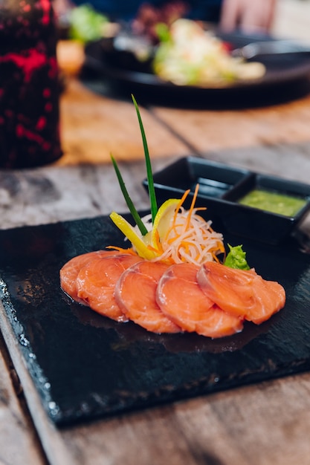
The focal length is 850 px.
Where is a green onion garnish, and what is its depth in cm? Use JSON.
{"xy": [148, 166], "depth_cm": 61.2}
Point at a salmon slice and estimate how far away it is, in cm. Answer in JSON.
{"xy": [241, 291], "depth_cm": 58.2}
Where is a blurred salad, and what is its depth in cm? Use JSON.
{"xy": [198, 57], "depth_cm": 111.2}
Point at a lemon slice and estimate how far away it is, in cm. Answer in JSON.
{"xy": [163, 219], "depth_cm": 63.7}
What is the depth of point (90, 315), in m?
0.58
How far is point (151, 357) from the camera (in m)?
0.55
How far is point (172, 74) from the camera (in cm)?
112.1
